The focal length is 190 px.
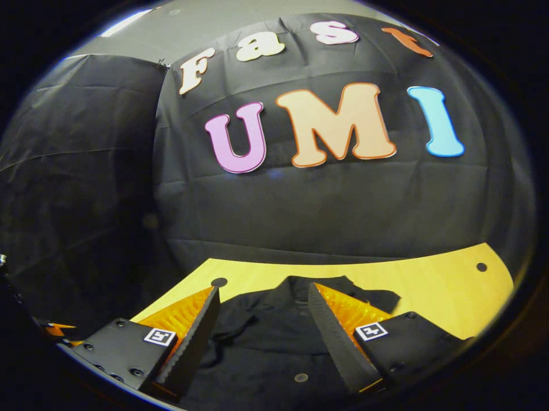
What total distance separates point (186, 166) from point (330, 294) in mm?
909

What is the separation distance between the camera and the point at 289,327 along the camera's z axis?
0.285 meters

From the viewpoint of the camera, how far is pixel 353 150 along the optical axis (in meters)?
0.552

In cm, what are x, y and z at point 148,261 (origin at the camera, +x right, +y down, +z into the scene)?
(-66.9, 32.6, 79.5)

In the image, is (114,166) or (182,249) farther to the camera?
(182,249)

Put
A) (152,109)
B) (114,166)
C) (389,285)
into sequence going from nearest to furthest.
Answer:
(389,285), (114,166), (152,109)

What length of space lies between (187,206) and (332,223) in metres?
0.690

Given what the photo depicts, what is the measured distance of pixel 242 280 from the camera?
49.5 cm

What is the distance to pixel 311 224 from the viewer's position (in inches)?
26.18

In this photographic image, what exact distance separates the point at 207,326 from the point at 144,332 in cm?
5.0

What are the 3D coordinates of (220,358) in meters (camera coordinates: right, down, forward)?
(-0.088, 0.303, 0.212)

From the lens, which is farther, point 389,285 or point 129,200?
point 129,200

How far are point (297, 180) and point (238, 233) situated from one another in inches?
14.09

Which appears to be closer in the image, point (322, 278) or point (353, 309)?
point (353, 309)

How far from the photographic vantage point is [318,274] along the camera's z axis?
490 mm

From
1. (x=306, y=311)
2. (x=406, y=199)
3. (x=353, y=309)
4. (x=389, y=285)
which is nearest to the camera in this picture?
(x=353, y=309)

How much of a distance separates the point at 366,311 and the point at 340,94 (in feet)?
2.228

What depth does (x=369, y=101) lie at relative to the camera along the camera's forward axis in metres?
0.478

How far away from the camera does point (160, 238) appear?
926mm

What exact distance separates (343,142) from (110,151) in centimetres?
99.8

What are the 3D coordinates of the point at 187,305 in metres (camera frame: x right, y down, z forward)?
(-0.058, 0.077, 0.101)

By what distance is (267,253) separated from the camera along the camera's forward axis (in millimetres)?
761

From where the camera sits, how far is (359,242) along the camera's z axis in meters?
0.608
